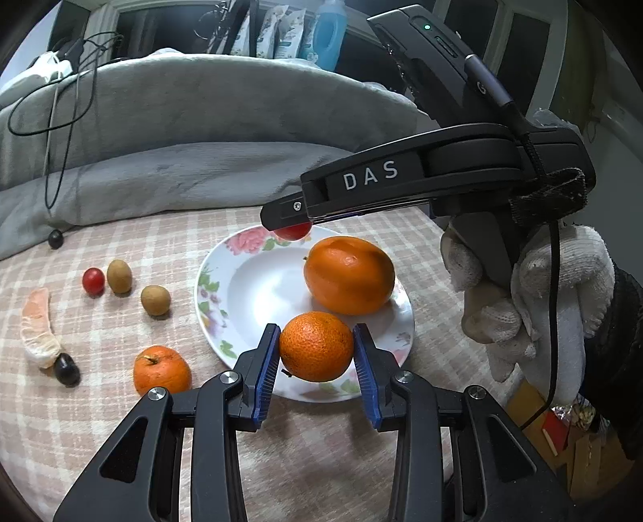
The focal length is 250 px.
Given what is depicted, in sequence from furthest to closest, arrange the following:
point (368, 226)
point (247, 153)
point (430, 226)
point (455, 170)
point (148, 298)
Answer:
point (430, 226) > point (368, 226) > point (247, 153) > point (148, 298) > point (455, 170)

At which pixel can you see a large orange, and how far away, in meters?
(348, 274), 0.177 meters

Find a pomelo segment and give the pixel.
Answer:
(38, 325)

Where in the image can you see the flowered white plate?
(257, 281)

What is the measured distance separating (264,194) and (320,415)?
26.9cm

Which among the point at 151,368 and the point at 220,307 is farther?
the point at 220,307

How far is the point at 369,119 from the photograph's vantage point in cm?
35.4

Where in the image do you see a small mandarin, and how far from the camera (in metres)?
[316, 346], 0.105 metres

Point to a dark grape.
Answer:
(66, 370)

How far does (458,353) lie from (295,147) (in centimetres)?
33.4

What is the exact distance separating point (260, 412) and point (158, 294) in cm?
14.4

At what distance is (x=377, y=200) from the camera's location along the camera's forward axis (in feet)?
0.26

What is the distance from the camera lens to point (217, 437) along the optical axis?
0.05m

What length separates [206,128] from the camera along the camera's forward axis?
26.5 cm

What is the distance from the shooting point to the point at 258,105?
27.3 centimetres

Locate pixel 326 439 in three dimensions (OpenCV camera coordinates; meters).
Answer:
(0.006, 0.115, 0.136)

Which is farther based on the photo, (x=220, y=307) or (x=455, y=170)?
(x=220, y=307)

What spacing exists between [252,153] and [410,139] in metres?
0.28

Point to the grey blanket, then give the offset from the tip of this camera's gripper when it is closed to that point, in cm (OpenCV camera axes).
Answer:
(193, 133), offset (-16.2, -20.9, 12.9)

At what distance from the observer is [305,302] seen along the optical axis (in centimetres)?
21.5

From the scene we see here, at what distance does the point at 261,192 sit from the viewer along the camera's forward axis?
12.32 inches

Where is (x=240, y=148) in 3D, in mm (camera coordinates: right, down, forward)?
(-100, -156, 289)

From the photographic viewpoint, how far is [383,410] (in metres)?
0.07
